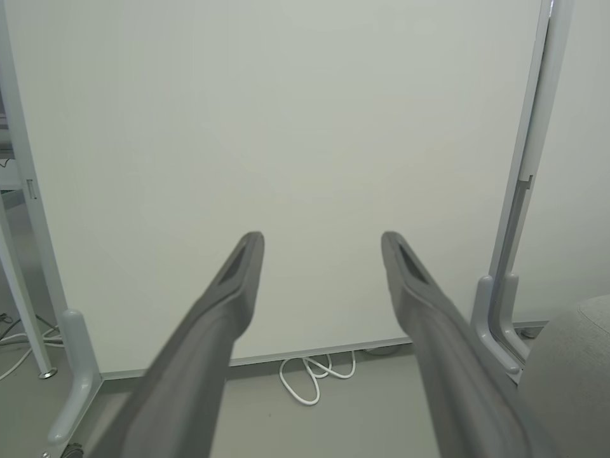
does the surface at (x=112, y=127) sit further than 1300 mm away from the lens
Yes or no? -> No
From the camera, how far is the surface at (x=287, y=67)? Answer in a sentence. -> The camera is separated from the surface at (x=287, y=67) by 552 mm.
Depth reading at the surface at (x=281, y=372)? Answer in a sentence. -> The camera is separated from the surface at (x=281, y=372) by 801 mm.
